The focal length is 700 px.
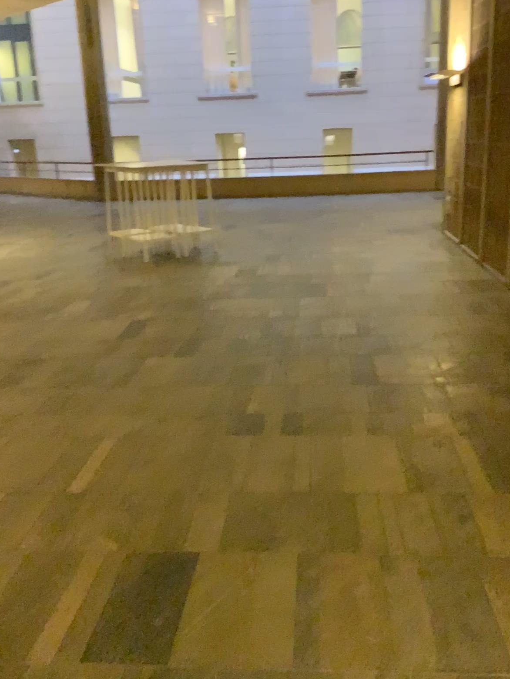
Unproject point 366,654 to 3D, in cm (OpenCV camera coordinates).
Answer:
(34, 96, 213)

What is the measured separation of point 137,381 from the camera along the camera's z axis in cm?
457

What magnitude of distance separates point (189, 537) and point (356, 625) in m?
0.81

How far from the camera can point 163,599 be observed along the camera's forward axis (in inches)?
95.7

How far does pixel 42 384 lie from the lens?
4560mm

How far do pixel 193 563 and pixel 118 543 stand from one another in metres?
0.34

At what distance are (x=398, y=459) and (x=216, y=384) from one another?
148cm

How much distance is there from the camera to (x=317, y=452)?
3490 mm

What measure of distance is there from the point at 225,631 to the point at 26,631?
2.14 feet

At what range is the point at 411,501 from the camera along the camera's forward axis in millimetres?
2991

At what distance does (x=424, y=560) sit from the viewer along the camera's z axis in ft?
8.47

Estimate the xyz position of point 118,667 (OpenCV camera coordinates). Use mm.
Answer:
(-413, 991, 2127)

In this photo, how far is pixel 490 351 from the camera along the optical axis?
480cm

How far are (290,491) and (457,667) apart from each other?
3.87 feet

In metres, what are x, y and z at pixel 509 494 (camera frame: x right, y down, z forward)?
(1.10, 0.67, 3.01)

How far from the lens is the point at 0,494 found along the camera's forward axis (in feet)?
10.5

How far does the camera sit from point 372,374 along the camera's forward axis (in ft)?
14.9
